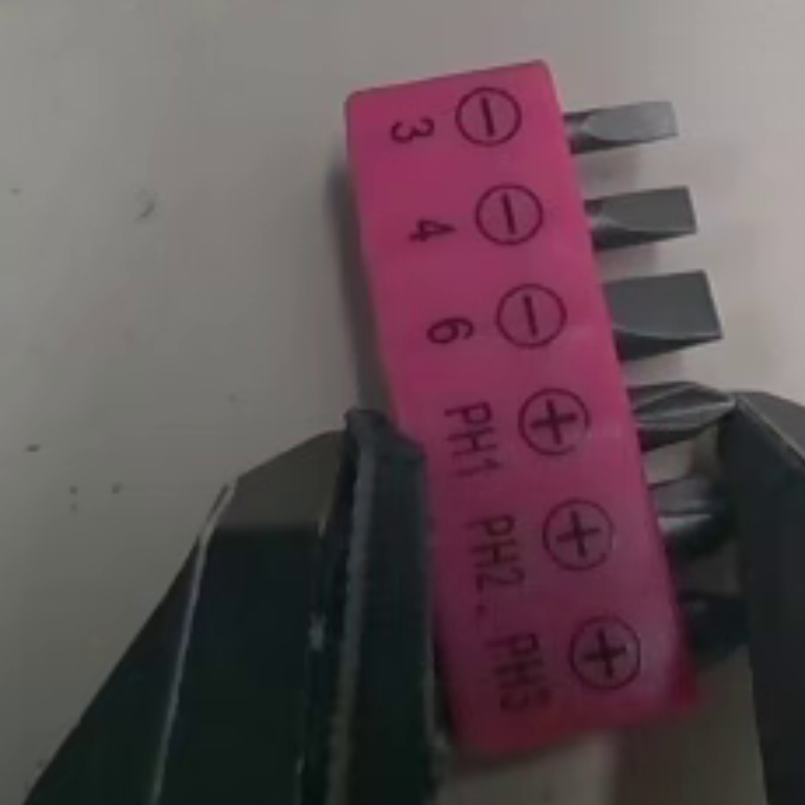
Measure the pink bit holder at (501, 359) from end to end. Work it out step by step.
Actual size ≈ 4.6 cm
Endpoints: (441, 77), (582, 738)
Size in pixels = √((582 − 441)² + (738 − 77)²) = 676 px
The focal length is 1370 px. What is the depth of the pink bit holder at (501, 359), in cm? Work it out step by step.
Distance from the camera = focal length × actual size / size in pixels = 1370 × 4.6 / 676 = 9.3 cm
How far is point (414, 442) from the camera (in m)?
0.088
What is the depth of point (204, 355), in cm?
10.5
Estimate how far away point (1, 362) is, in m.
0.105
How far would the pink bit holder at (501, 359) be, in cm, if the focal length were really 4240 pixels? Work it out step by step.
Distance from the camera = focal length × actual size / size in pixels = 4240 × 4.6 / 676 = 28.9 cm
